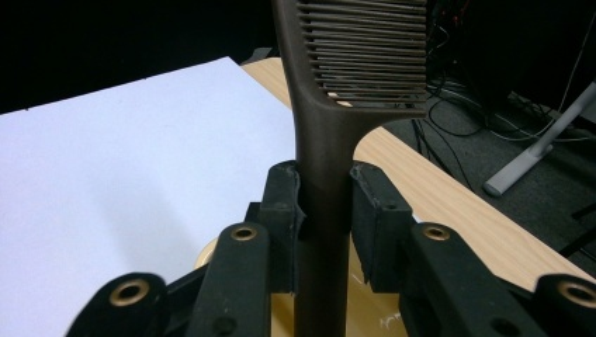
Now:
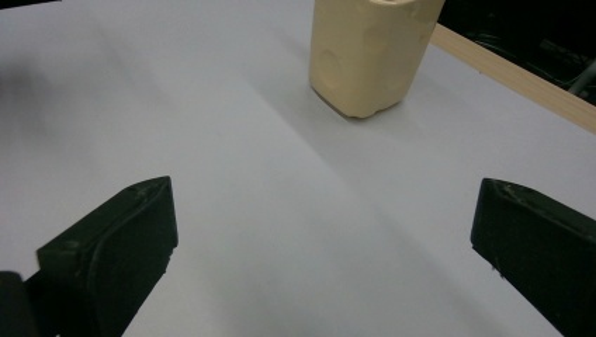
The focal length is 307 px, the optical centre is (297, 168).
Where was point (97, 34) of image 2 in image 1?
out of view
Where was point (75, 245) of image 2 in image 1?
on the gripper
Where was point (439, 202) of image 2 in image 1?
out of view
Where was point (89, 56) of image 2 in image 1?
out of view
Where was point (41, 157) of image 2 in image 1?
out of view
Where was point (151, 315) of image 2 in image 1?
out of view
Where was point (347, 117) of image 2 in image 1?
out of view
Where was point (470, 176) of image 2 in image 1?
out of view
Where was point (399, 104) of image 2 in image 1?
out of view
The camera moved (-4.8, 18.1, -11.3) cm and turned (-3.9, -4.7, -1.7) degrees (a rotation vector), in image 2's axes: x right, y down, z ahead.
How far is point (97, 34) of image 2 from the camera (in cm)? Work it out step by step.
Same point in image 1: out of view, so can't triangulate
Depth by eye: about 36.6 cm
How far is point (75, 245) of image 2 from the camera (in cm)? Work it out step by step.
Same point in image 1: it moves with the camera, so can't triangulate
Depth by eye: about 5.4 cm
